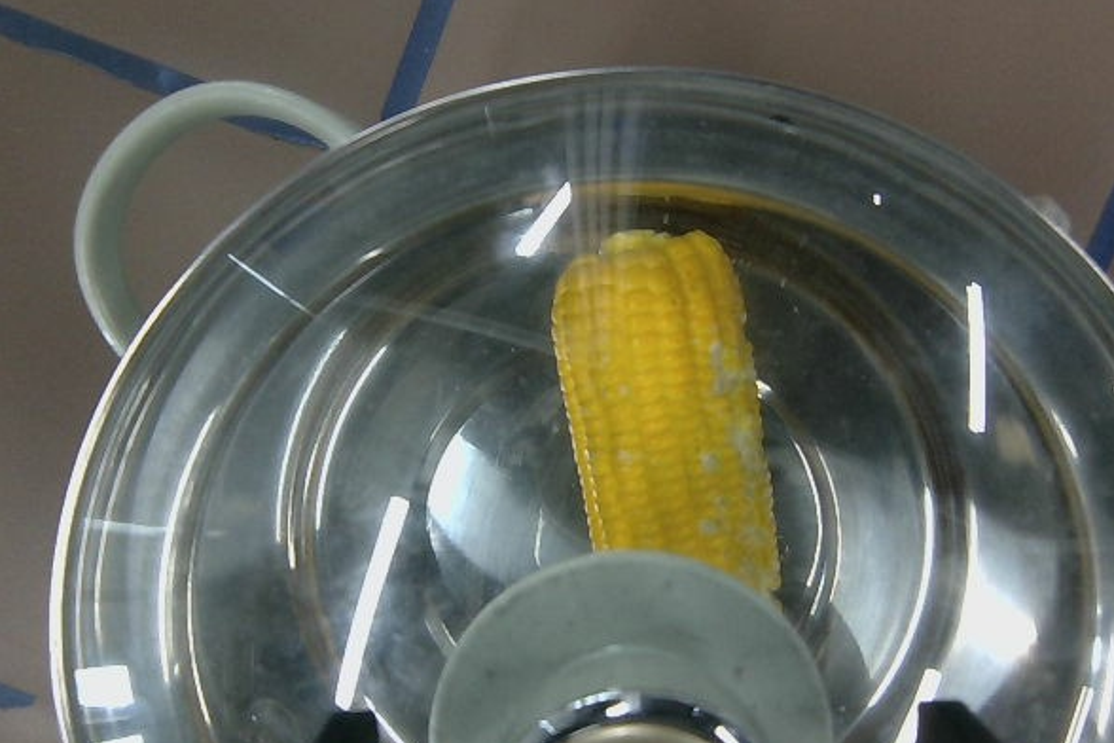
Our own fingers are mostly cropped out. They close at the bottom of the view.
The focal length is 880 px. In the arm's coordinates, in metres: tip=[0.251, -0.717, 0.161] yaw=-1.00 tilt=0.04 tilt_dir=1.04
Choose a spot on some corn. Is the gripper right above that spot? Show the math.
Corn: pixel (654, 357)
Where the gripper would land: (640, 722)
Gap right in the picture ≈ 0.007 m
Gap up in the picture ≈ 0.065 m
Picture right, in the arm's axes = (cos(yaw), sin(yaw)) = (cos(-1.00), sin(-1.00)) = (0.540, -0.841)
Picture up, in the arm's axes = (-sin(yaw), cos(yaw)) = (0.841, 0.540)
Move = gap right × picture right + gap up × picture up = 0.007 × (0.540, -0.841) + 0.065 × (0.841, 0.540) = (0.058, 0.029) m
Target = tip + move = (0.251, -0.717) + (0.058, 0.029) = (0.309, -0.688) m
Distance to move = √(0.058² + 0.029²) = 0.065 m
Lined up (within 0.02 m)? 0.065 ≥ 0.02, so no
